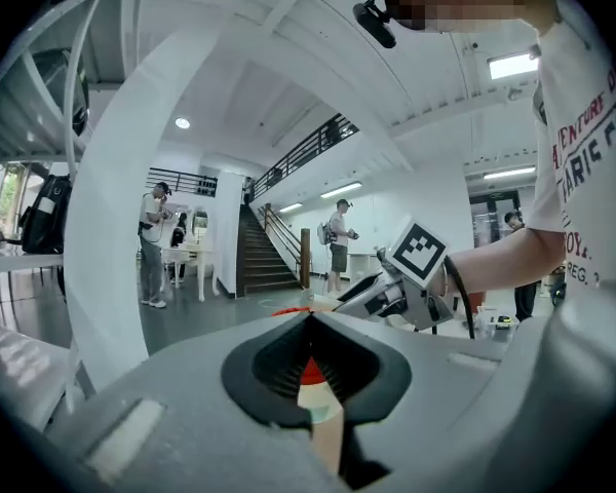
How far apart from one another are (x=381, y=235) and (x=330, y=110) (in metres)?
3.359

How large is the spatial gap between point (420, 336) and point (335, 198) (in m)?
4.207

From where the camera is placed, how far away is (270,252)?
3.782 metres

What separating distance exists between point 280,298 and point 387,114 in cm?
317.4

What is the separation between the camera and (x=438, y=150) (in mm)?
2030

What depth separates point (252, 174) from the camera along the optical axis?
5421mm

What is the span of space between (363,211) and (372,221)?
328 millimetres

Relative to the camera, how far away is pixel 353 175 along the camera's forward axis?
3353 mm

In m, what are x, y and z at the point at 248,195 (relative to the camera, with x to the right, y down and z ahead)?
(-2.285, -1.951, 5.576)

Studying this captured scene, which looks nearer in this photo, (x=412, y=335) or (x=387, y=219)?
(x=412, y=335)

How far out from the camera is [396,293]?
19.1 centimetres

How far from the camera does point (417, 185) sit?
2584mm

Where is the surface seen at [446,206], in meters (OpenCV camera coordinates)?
(2.530, -0.686, 2.231)

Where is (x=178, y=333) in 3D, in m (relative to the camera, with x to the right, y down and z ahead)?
(-1.260, 0.871, 1.155)

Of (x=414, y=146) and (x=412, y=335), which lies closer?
(x=412, y=335)

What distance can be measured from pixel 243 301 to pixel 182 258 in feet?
3.682

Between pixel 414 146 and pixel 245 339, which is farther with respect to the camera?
pixel 414 146

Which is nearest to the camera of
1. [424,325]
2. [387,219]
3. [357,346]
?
[357,346]

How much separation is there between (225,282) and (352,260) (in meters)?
2.484

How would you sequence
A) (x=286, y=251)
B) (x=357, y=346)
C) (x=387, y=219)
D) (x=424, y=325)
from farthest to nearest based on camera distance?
1. (x=286, y=251)
2. (x=387, y=219)
3. (x=424, y=325)
4. (x=357, y=346)

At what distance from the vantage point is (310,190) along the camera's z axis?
4.192 m

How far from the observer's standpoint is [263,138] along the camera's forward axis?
466.5 cm

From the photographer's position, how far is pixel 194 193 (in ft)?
15.236
